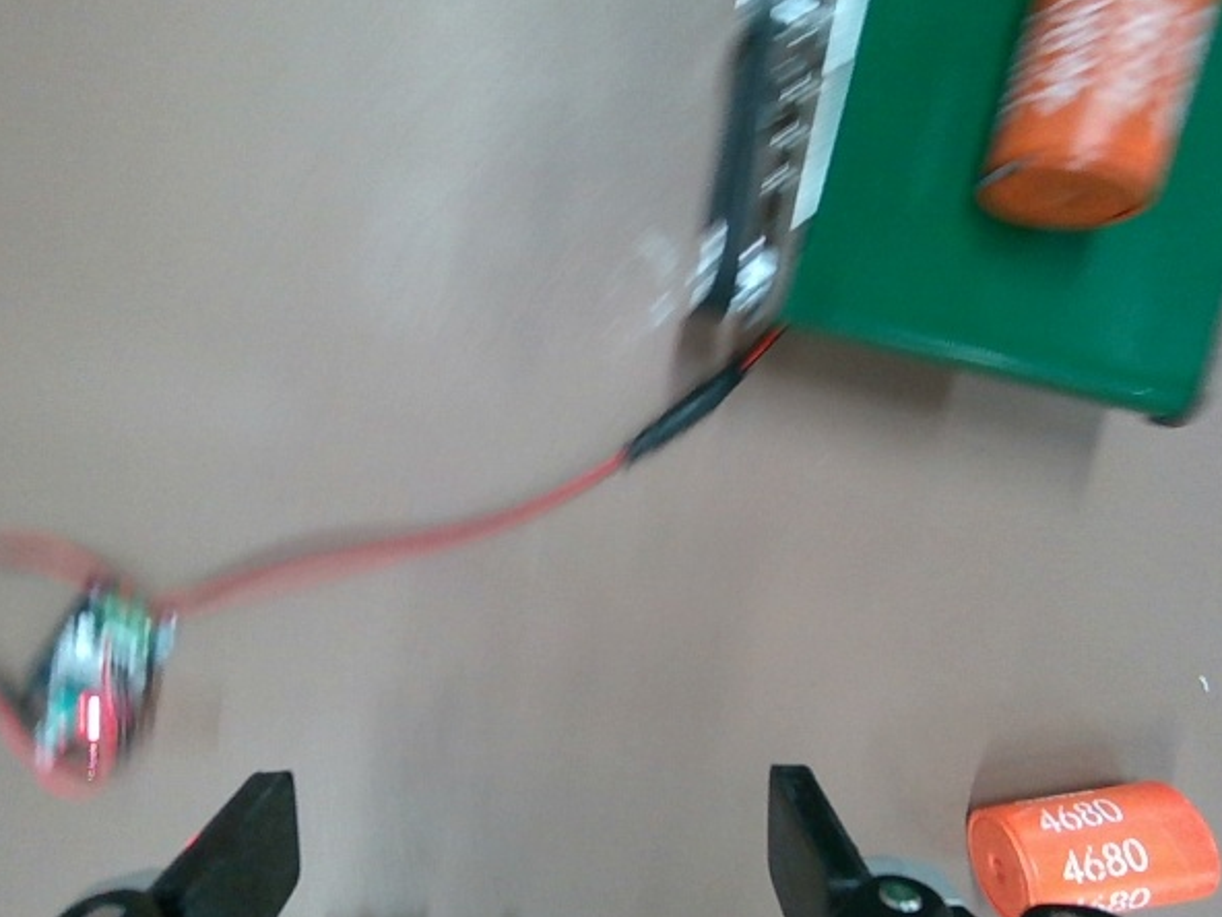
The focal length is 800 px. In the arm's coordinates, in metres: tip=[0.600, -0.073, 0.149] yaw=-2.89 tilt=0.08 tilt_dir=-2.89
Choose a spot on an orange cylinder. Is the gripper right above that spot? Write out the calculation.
Orange cylinder: pixel (1111, 50)
Spot straight below the gripper: (532, 604)
Offset right in the image ≈ 0.175 m
Offset up in the image ≈ 0.181 m
Image right, in the arm's axes = (cos(yaw), sin(yaw)) = (cos(-2.89), sin(-2.89)) = (-0.969, -0.249)
Image up, in the arm's axes = (-sin(yaw), cos(yaw)) = (0.249, -0.969)
Move = offset right × image right + offset up × image up = 0.175 × (-0.969, -0.249) + 0.181 × (0.249, -0.969) = (-0.125, -0.219) m
Target = tip + move = (0.600, -0.073) + (-0.125, -0.219) = (0.475, -0.292) m
Length of the move = √((-0.125)² + (-0.219)²) = 0.252 m
Lined up (within 0.02 m)? 0.252 ≥ 0.02, so no
